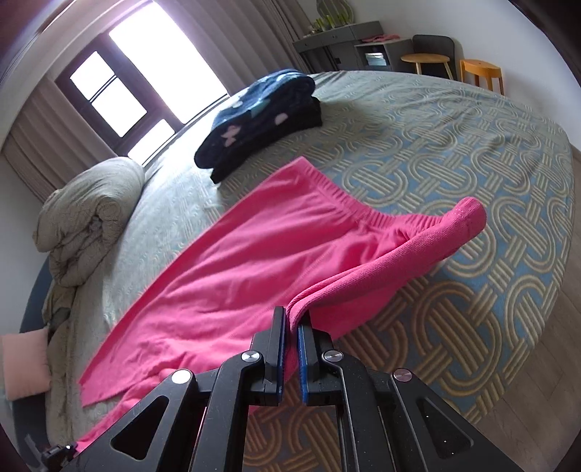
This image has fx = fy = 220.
1. Find the depth of the waistband at (384,218). Use mm.
198
2. Depth-wise, the point at (368,372) or the point at (179,290): which comes first?
point at (368,372)
3. distance camera the point at (421,325)
Use mm.
144
4. Depth estimate for the point at (211,316), please. Use mm.
245
5. Less than 400 mm between the lens and the point at (117,279)? Return a boolean.
False
6. What distance separates the point at (164,259) from the camera in mm?
398
7. Give me the range from the camera to the point at (230,70). Use mm.
1611
